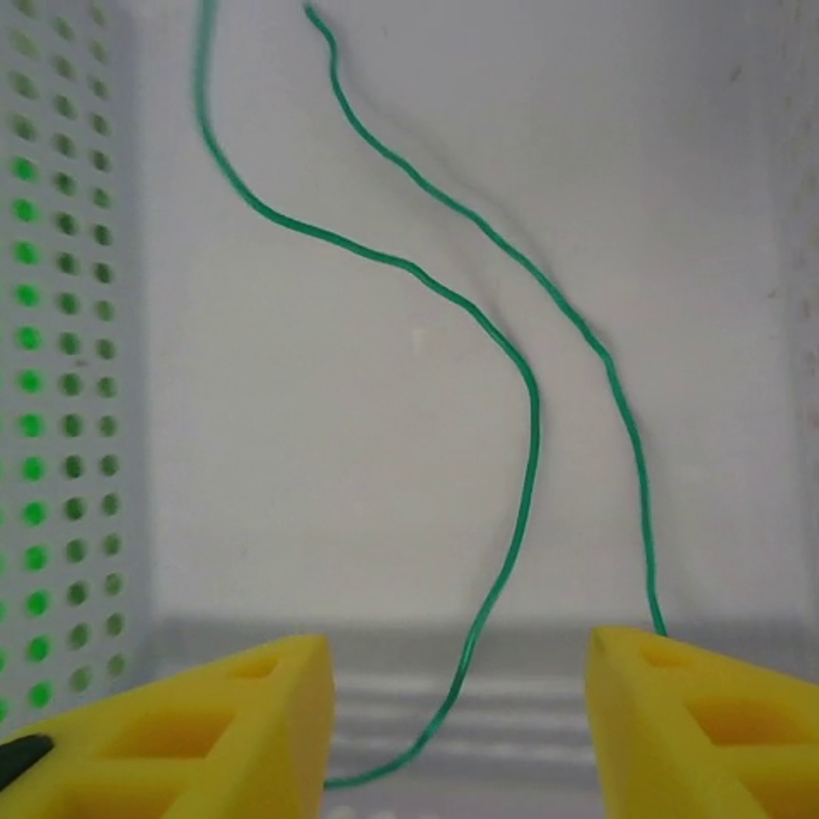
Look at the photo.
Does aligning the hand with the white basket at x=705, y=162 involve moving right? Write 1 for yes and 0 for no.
1

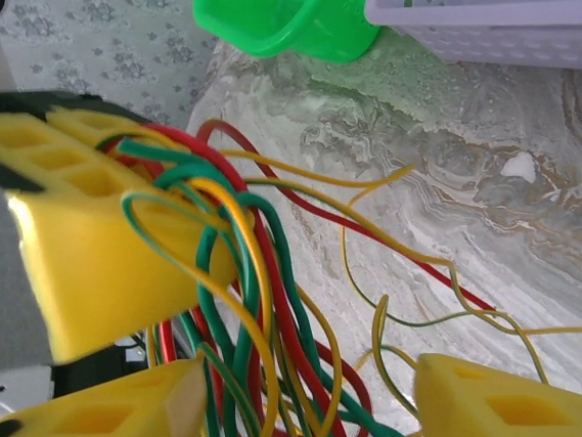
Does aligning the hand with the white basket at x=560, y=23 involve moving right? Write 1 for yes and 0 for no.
1

